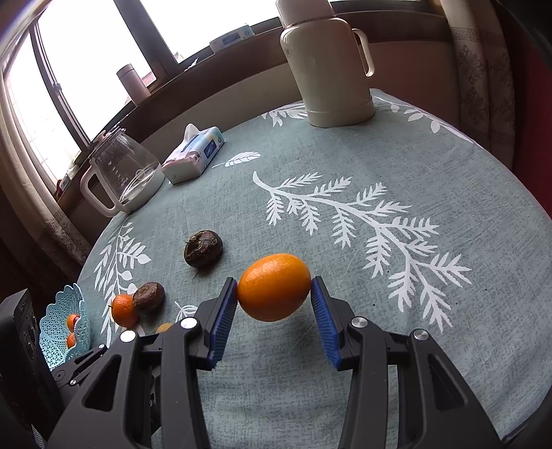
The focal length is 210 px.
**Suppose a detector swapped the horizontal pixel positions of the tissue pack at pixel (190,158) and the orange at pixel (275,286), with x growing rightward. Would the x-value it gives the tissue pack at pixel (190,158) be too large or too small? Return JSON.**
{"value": "too large"}

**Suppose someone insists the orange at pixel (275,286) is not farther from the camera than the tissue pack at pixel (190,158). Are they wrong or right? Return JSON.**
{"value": "right"}

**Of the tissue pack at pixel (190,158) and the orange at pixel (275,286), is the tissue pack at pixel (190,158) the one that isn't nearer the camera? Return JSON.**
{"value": "yes"}

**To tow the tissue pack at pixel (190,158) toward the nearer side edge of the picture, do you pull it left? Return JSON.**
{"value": "yes"}

